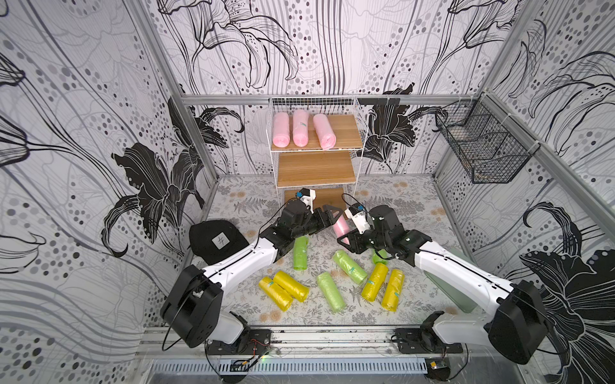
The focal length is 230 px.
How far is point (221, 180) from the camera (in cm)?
122.8
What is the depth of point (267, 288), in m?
0.827
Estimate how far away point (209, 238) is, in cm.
91.4
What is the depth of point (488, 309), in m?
0.445
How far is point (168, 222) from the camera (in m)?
0.892
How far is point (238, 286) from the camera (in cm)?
87.4
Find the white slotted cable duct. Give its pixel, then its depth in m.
(287, 365), 0.716 m
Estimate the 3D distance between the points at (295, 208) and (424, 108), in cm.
75.8
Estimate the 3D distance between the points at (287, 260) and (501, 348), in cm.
67.8
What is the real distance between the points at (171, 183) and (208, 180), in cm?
32.4
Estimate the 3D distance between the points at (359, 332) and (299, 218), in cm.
45.8
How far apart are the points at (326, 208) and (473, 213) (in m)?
0.707
